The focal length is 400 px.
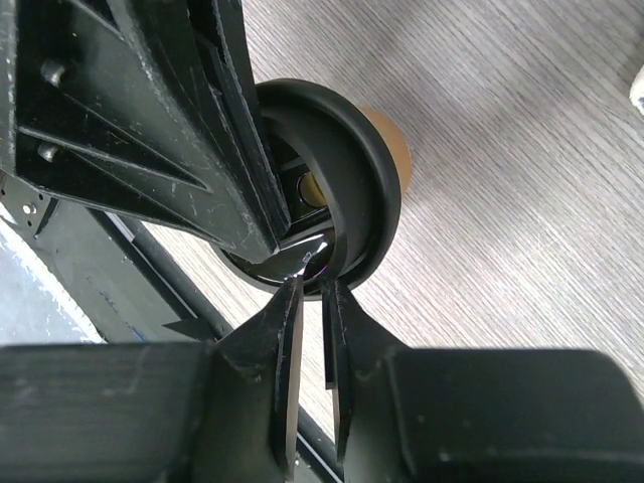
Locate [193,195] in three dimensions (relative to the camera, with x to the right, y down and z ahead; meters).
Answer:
(-0.039, -0.014, 0.120)

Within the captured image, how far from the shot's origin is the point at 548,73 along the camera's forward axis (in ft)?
0.606

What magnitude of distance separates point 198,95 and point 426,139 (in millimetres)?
153

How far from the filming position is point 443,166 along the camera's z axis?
0.713ft

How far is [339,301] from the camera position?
0.380ft

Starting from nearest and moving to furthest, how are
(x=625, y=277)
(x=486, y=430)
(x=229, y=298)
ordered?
(x=486, y=430), (x=625, y=277), (x=229, y=298)

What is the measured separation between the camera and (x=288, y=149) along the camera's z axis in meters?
0.135

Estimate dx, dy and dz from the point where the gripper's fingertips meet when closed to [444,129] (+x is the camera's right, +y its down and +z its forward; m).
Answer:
(0.068, -0.078, 0.062)

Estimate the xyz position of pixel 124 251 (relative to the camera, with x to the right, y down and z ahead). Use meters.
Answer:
(-0.177, 0.009, 0.348)

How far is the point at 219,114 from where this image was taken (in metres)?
0.100

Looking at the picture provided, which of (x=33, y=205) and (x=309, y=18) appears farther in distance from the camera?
(x=33, y=205)

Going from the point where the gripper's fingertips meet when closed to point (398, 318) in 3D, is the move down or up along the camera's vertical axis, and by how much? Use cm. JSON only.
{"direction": "down", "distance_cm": 3.3}

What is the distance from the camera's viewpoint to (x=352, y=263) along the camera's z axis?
0.144 metres

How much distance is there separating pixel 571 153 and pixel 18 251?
19.58 inches

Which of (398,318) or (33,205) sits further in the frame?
(33,205)

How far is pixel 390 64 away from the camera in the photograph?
211 millimetres

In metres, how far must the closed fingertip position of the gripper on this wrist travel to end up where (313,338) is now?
0.153

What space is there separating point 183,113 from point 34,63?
0.102 ft

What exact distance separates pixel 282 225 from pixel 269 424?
83 millimetres

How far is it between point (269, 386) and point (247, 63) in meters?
0.088

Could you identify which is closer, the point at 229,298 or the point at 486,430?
the point at 486,430

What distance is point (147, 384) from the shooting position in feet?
0.107

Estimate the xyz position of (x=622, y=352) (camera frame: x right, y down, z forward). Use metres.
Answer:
(0.161, 0.060, 0.210)

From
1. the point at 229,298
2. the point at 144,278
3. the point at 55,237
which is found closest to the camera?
the point at 229,298

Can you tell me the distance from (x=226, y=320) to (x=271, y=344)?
0.833ft

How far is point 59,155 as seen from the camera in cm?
11.5

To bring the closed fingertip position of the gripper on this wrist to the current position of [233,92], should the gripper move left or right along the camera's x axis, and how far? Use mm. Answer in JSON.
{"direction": "left", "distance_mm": 21}
